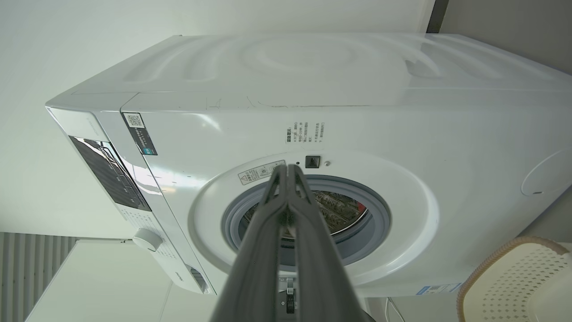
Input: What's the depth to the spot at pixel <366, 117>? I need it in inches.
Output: Depth: 11in.
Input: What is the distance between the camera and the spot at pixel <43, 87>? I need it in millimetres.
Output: 871mm, roughly.
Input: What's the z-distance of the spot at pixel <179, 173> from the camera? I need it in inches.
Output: Its depth is about 13in.
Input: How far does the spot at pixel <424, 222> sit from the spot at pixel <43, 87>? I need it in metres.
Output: Straight line: 1.43m.
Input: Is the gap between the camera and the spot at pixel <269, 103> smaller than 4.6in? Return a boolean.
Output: False
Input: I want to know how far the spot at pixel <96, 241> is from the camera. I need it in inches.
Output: 54in.
